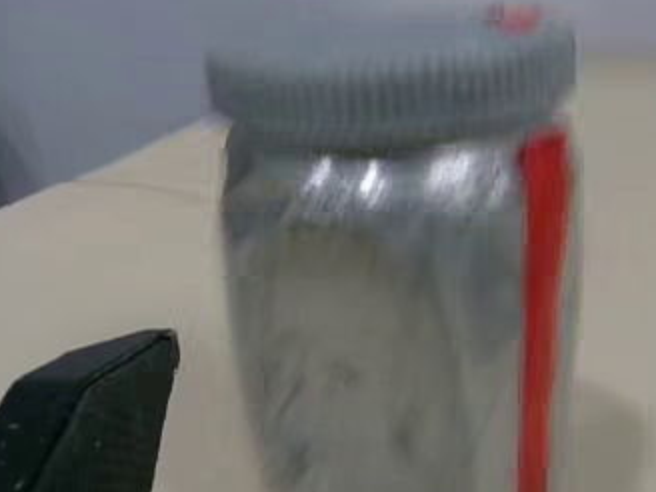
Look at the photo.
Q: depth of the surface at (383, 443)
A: 0.11 meters or so.
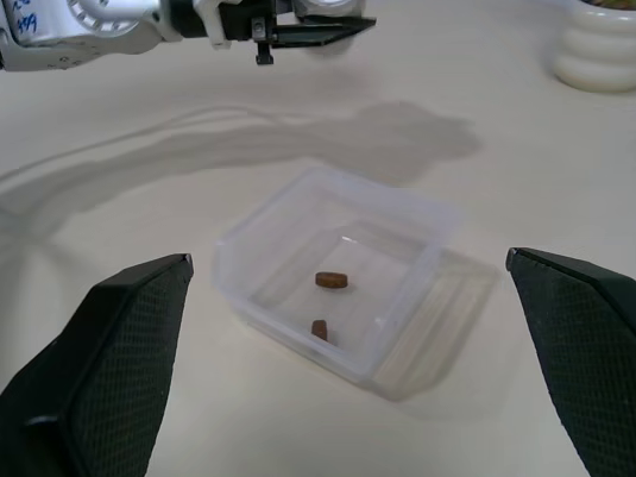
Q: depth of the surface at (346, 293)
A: 0.29 meters or so.
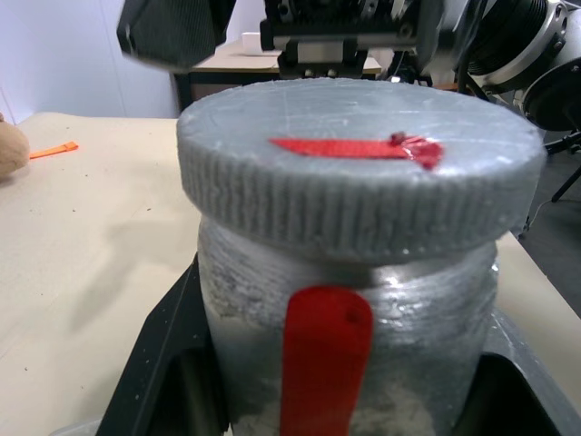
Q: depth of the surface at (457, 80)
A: 0.23 meters or so.
